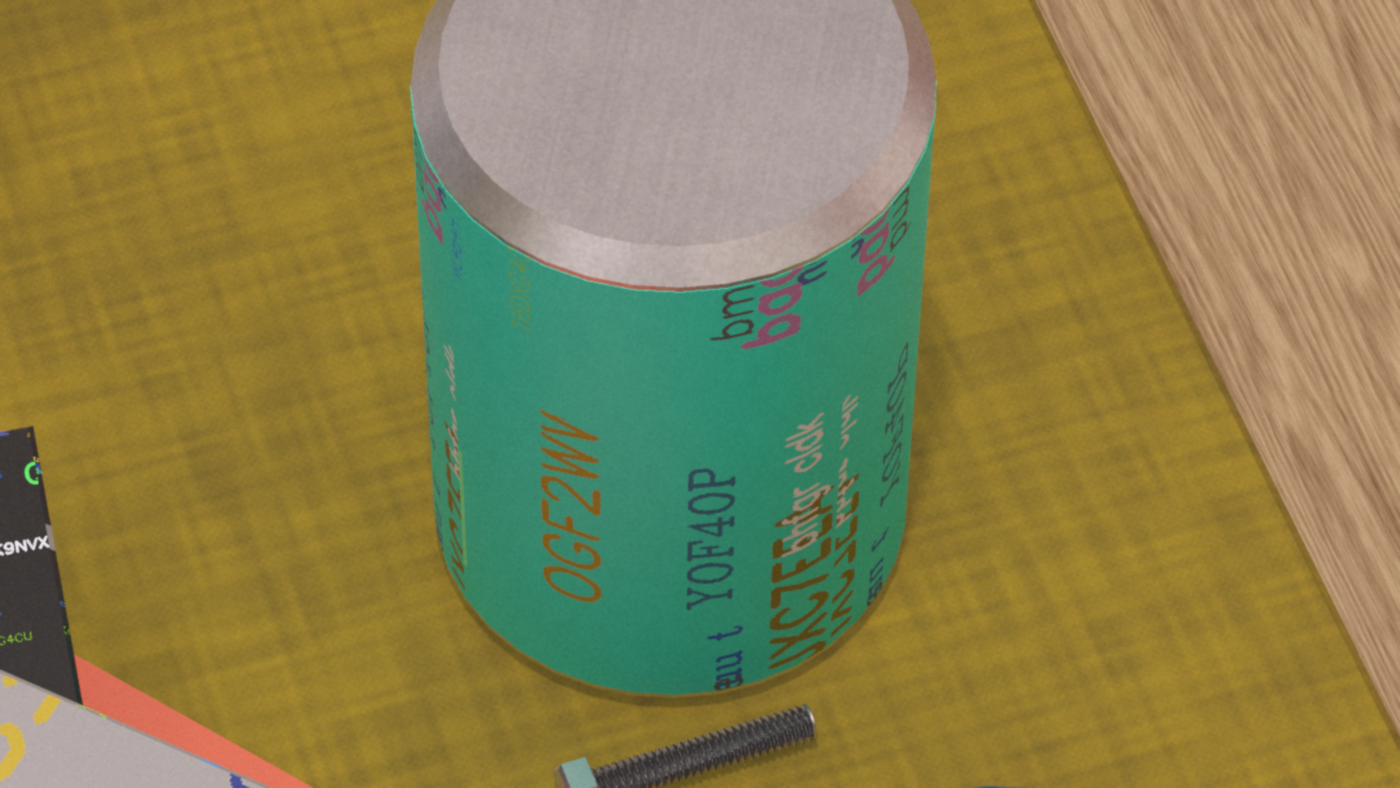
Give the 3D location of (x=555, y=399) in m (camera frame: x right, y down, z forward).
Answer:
(-0.021, 0.001, 0.716)

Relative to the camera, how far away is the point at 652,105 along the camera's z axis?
70.3 cm

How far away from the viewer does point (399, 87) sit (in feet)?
2.784

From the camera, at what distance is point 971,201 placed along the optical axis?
32.88 inches

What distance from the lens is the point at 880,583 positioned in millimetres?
780

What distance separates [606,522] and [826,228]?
67 mm

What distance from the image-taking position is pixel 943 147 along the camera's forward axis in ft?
2.762

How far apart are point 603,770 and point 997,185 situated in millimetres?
135

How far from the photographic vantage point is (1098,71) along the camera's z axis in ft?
5.482

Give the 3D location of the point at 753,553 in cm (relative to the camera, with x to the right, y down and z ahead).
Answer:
(0.8, 2.3, 74.4)

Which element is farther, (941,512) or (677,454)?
(941,512)

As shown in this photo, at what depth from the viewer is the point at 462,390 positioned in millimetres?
735

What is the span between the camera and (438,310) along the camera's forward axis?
0.729m

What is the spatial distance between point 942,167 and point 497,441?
0.437 ft

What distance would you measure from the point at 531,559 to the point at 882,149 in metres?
0.094

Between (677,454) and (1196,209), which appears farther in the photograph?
(1196,209)

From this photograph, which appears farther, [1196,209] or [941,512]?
[1196,209]
